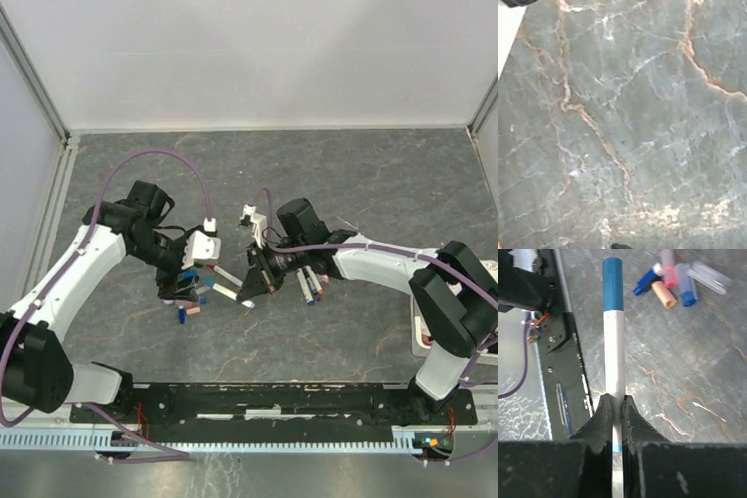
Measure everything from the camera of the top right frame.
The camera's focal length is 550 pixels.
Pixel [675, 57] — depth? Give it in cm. 29.3 centimeters.
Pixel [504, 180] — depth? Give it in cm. 27.0 centimeters.
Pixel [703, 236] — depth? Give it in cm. 29.8 centimeters.
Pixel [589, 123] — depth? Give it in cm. 28.2 centimeters.
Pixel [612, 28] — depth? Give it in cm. 28.4 centimeters.
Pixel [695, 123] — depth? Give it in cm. 29.6 centimeters.
